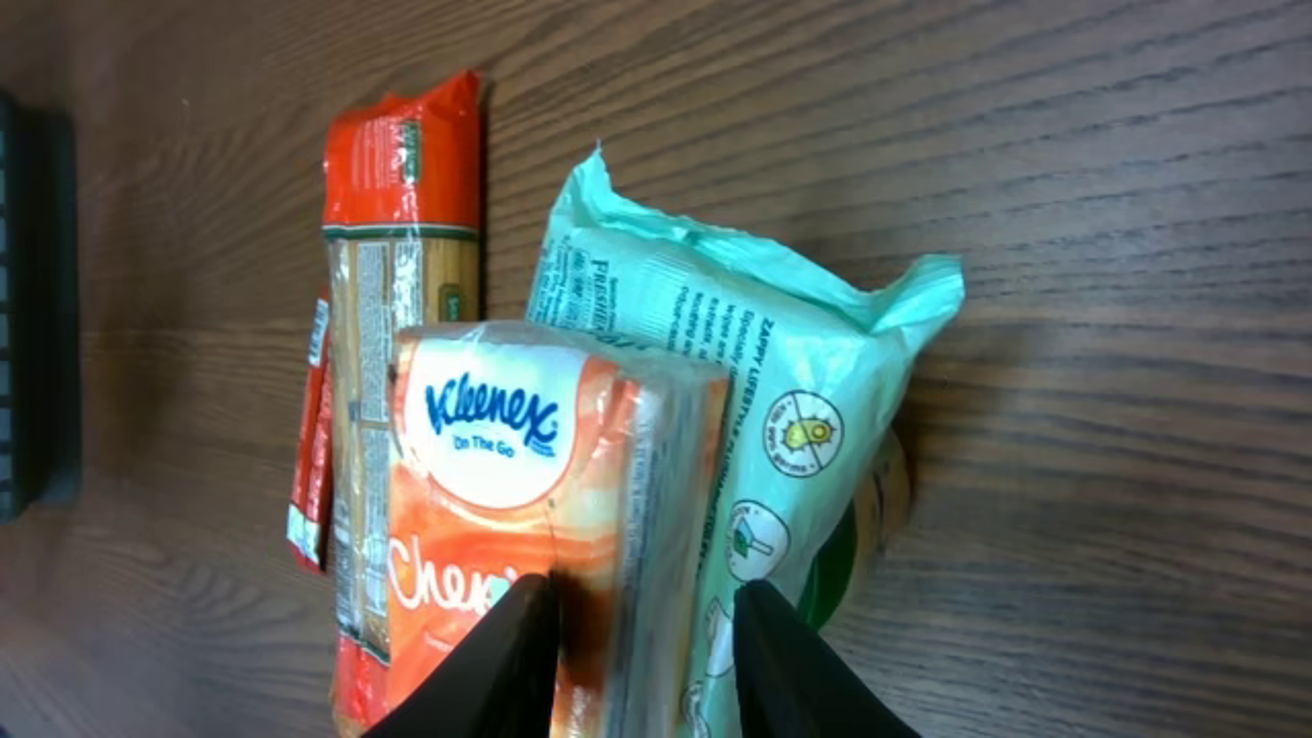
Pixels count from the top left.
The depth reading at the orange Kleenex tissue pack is 10 centimeters.
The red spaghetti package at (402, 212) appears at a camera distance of 26 centimeters.
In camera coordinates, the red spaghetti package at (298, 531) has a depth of 36 centimeters.
